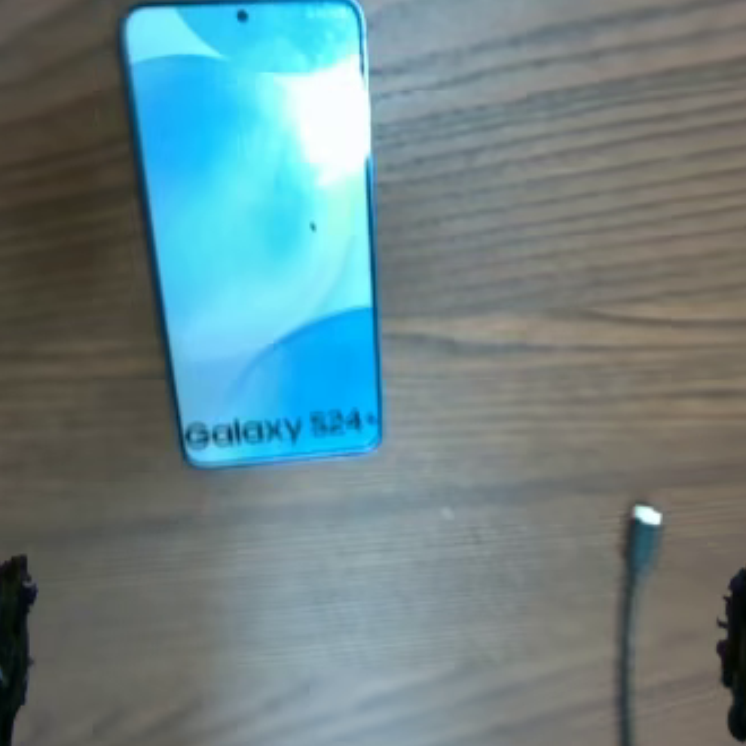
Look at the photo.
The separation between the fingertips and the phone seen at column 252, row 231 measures 0.172 m.
